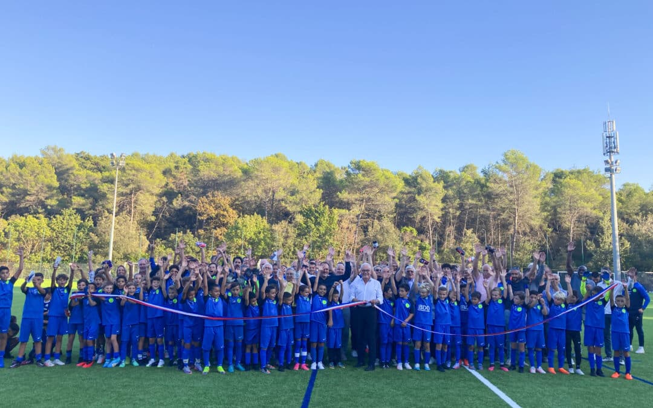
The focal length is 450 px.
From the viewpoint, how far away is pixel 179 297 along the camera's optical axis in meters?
7.65

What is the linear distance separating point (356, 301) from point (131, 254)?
40.1 metres

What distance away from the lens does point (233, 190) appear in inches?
2052

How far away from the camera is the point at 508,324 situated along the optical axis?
784 centimetres

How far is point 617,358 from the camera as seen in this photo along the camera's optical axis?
7340 millimetres

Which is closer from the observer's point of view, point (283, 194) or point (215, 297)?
point (215, 297)

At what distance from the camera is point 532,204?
46.2 metres

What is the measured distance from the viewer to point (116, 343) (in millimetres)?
7496

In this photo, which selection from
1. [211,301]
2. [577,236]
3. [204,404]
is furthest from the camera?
[577,236]

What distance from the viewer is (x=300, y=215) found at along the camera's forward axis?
44500mm

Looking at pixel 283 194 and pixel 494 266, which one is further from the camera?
pixel 283 194

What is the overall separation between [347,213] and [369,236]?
3.25 meters

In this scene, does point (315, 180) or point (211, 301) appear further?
point (315, 180)

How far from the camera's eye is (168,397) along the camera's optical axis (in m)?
5.80

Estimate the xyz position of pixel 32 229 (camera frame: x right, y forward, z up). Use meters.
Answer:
(-28.11, 43.06, -2.49)

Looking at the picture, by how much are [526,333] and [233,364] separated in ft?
16.3

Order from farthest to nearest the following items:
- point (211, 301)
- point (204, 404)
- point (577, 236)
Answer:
1. point (577, 236)
2. point (211, 301)
3. point (204, 404)

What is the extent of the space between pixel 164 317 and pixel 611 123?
90.7 feet

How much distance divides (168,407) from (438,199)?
46.4 metres

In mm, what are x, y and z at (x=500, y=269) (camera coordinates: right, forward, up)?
(3334, 8625, -1252)

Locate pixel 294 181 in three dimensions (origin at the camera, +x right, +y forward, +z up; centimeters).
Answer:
(-364, 5156, 257)

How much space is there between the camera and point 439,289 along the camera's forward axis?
777 centimetres

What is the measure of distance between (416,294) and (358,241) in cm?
3841
